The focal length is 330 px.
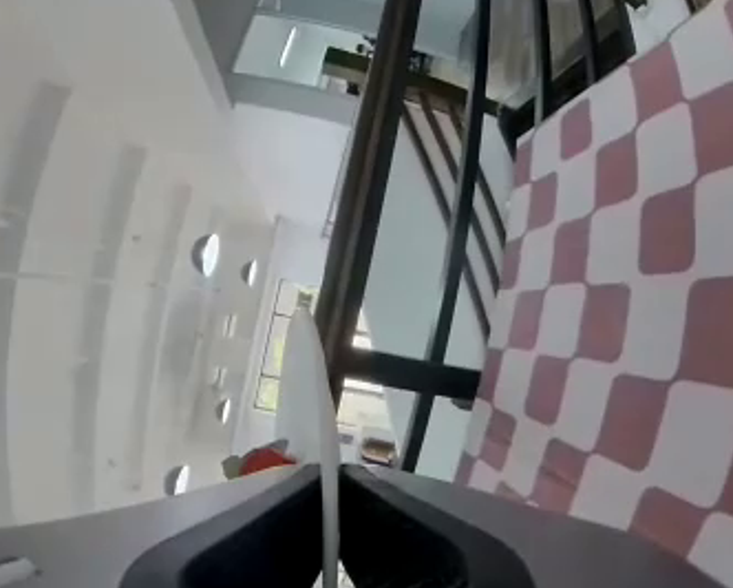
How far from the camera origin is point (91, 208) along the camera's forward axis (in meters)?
2.889

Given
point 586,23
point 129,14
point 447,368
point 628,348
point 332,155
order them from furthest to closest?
point 332,155 → point 129,14 → point 586,23 → point 447,368 → point 628,348

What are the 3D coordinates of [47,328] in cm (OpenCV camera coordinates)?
(-326.6, 35.5, 255.9)

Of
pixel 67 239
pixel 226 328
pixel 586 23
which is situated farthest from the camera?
pixel 226 328

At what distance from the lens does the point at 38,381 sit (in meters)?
2.471

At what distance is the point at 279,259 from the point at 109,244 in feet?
10.515

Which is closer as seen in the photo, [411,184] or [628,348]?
[628,348]

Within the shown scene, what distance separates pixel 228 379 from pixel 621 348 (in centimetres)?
627.0

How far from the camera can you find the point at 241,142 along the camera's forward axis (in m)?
3.625

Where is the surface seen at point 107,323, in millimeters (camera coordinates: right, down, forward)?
(-3281, 381, 3516)

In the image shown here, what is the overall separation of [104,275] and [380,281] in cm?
346.6

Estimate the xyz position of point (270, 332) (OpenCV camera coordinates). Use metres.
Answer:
(-1.808, 0.735, 6.090)

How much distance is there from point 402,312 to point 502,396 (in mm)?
1543

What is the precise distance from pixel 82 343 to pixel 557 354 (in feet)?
14.921

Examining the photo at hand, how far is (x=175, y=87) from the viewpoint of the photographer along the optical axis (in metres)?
2.208

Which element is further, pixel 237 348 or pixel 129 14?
pixel 237 348

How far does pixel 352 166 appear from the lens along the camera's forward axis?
58.3 centimetres

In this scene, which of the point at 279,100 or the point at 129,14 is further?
the point at 279,100

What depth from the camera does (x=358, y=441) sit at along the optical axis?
19.173ft

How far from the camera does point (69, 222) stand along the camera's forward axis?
2.588 m

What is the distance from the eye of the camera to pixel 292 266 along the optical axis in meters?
6.218

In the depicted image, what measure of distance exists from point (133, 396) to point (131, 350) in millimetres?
784

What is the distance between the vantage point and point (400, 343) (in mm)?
1998
